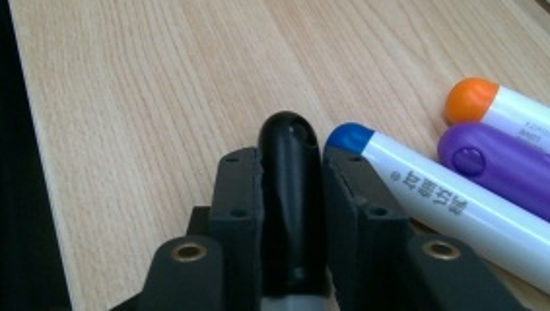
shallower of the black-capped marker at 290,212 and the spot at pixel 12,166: the black-capped marker at 290,212
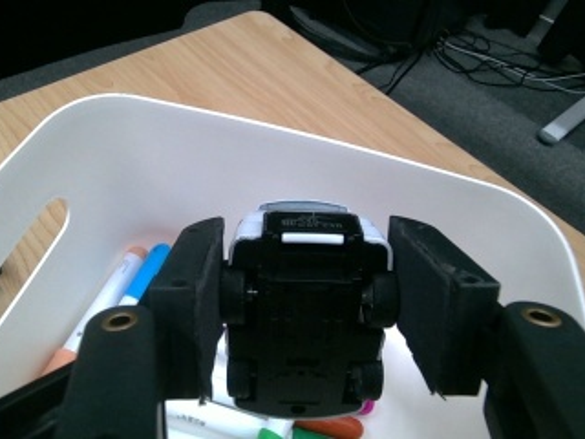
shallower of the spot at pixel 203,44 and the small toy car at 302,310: the small toy car at 302,310
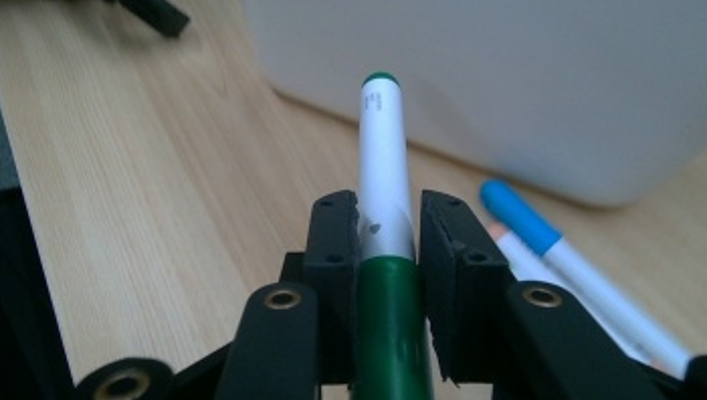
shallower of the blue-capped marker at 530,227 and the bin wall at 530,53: the bin wall
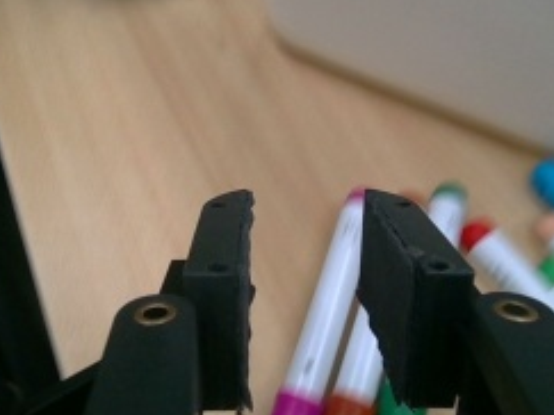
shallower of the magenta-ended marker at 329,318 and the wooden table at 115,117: the magenta-ended marker
